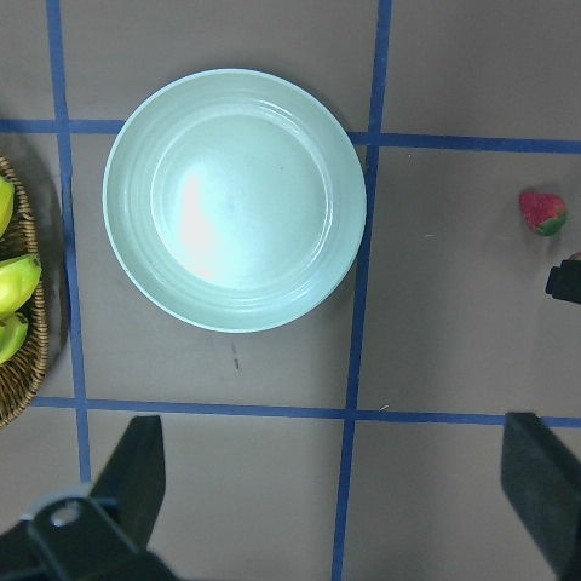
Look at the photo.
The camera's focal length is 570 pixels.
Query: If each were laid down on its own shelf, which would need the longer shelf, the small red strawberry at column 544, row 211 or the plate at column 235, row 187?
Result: the plate
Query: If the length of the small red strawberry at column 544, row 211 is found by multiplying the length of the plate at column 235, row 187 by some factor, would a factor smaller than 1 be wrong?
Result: no
